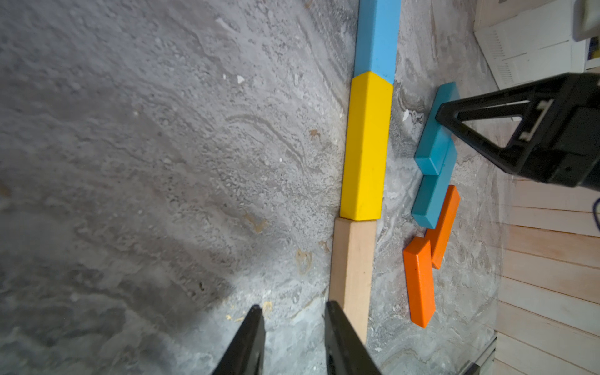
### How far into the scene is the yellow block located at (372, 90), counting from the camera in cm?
around 13.3 cm

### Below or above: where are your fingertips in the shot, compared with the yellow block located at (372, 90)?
below

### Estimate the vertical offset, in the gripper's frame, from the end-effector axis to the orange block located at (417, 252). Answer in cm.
down 5.0 cm

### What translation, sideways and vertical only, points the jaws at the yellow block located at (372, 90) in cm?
right 4.9 cm; up 8.2 cm

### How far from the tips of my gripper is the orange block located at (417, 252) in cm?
around 15.7 cm

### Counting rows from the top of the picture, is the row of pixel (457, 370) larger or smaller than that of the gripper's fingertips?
larger

